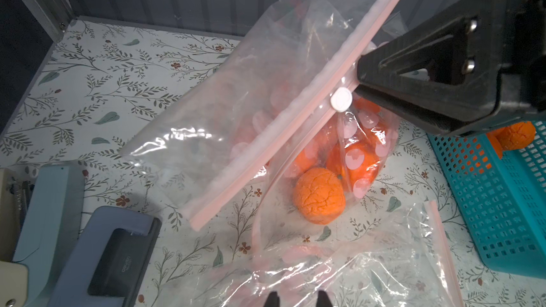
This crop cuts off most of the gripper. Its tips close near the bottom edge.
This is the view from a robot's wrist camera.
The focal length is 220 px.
need to line up on the white slider, how much each way
(in centimetres) -> 3.0 to the right; 6.8 up
How far should I advance the hand so its fingertips are level with the flat empty bag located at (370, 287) (centimetres)? Leave out the unit. -> 13.1
What's the forward offset of the grey hole punch from the fingertips along the tool axis (centimetres)? Leave out the unit. -> 10.2
How far should I advance the hand so its fingertips are level with the white slider (centimetres)? Leave out the unit. -> 8.5
left/right distance from the fingertips to the flat empty bag
(in centimetres) -> 9.8 to the right
